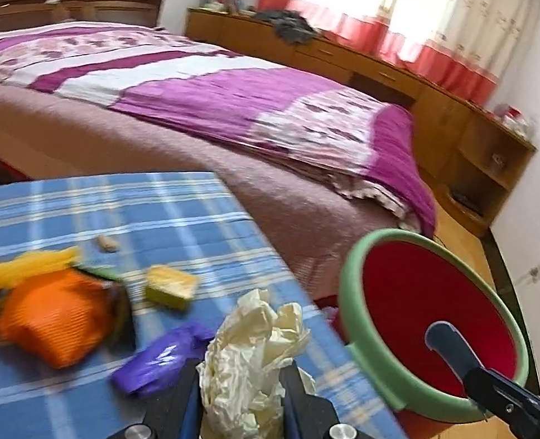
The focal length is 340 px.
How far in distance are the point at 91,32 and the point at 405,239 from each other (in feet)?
6.893

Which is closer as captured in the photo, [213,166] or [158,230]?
[158,230]

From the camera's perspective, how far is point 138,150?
0.806 metres

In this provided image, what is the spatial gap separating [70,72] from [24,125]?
0.945ft

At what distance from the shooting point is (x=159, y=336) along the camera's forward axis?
0.768ft

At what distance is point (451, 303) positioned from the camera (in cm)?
42.2

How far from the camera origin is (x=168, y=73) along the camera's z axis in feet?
4.099

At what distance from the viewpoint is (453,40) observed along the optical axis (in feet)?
8.395

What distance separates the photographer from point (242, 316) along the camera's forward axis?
0.362 feet

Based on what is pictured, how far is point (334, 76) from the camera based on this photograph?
2834mm

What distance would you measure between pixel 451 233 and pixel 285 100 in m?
1.504

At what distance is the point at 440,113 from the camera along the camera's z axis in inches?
99.17

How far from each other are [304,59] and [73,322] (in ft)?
10.179

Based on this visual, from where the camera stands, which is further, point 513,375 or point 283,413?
point 513,375

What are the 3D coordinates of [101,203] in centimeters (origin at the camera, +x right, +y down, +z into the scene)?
(-18.6, -2.3, 35.0)

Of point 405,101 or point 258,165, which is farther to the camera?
point 405,101

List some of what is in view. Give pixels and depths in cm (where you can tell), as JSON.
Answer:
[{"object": "orange wrapper", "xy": [54, 319], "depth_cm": 17.8}, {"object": "crumpled cream plastic bag", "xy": [250, 358], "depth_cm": 10.1}, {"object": "yellow block", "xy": [172, 286], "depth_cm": 25.8}, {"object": "purple quilt", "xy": [222, 96]}, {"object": "purple wrapper", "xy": [155, 358], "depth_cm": 19.5}]

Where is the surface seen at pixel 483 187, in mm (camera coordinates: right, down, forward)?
(1667, -321, 2318)
